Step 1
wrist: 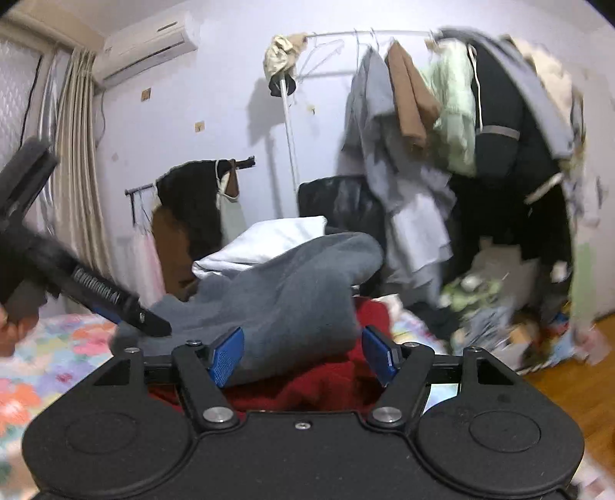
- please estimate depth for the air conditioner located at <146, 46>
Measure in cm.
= 118
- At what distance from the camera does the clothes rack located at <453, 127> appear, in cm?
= 85
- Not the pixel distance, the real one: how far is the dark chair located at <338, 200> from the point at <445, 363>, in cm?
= 102
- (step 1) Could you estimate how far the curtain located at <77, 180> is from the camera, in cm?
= 128
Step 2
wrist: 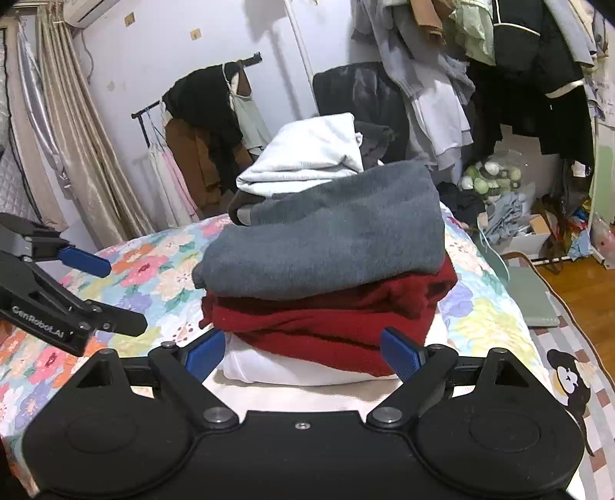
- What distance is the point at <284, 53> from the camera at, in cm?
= 110
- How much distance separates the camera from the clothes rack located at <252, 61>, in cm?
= 112
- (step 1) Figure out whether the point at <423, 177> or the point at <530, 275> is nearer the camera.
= point at <423, 177>
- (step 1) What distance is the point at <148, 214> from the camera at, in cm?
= 125
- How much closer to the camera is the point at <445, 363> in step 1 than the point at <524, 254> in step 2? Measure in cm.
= 106
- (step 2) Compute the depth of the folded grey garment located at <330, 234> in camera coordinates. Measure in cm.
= 24
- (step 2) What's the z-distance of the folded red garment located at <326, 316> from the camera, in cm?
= 22
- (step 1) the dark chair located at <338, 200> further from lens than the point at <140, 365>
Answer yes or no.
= Yes
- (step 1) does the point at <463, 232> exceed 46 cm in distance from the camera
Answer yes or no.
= Yes
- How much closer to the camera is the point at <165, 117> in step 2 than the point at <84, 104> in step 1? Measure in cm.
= 22
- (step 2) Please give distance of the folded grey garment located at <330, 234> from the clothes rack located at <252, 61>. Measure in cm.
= 135
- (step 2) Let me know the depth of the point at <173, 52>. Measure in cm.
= 112
